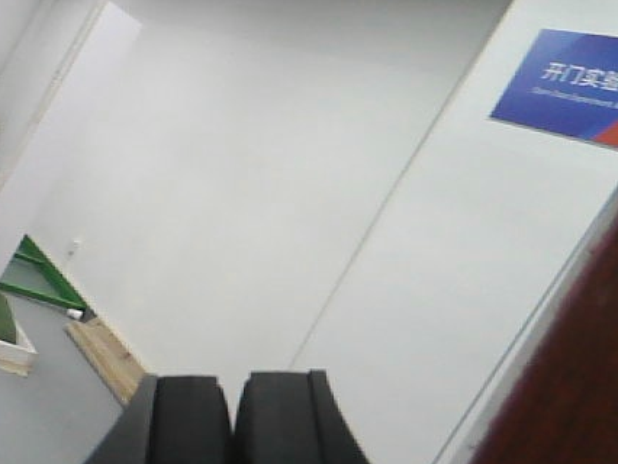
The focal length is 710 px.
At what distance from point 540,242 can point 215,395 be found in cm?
230.1

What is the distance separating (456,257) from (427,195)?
0.266 m

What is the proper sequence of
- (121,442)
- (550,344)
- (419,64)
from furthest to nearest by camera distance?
1. (419,64)
2. (550,344)
3. (121,442)

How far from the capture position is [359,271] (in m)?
2.680

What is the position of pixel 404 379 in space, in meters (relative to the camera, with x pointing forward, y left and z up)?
(2.353, -0.304, -0.475)

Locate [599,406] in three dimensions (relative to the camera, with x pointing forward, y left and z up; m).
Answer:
(0.228, -0.087, -0.053)

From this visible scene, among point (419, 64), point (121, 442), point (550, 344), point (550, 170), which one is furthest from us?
point (419, 64)

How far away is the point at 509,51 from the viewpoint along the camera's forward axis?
248.2 cm

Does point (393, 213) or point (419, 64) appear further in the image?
point (419, 64)

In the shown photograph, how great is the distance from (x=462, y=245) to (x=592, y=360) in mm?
2350

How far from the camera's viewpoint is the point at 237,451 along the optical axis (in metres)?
0.101

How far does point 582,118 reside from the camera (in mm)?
2244

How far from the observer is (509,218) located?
2.438 metres

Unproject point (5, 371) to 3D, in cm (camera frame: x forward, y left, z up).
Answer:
(336.0, 147.3, -68.2)

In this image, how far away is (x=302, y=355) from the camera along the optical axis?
2.771 m

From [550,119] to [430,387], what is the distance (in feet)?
2.951

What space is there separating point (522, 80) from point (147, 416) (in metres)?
2.473

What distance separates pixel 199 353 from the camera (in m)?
3.983

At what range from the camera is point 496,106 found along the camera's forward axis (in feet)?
8.233

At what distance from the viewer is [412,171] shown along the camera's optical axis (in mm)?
2638

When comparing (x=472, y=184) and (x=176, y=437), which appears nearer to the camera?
(x=176, y=437)

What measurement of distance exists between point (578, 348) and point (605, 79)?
2202mm
